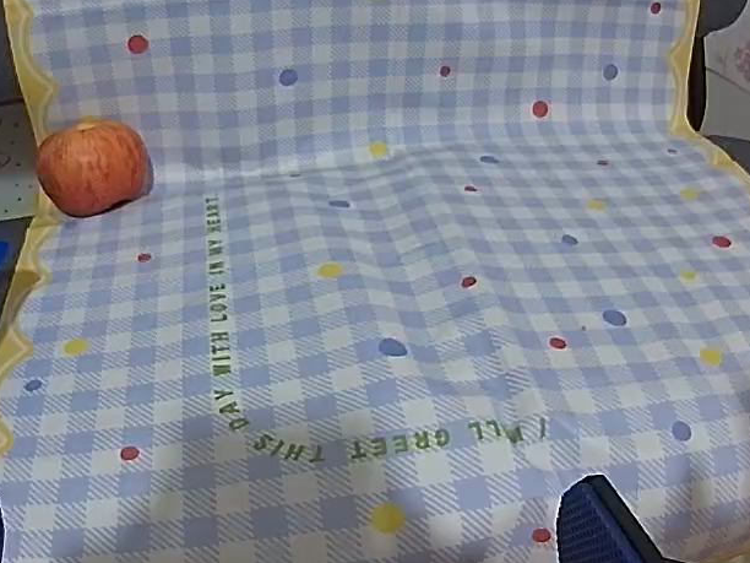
The distance separating the red apple located at (94,171) and the blue checked cloth located at (435,264) is roughly 0.246 m.
A grasp on the red apple requires a jaw opening of about 0.080 m.
Checking the red apple against the blue checked cloth, the farther from the camera turns out to be the red apple.
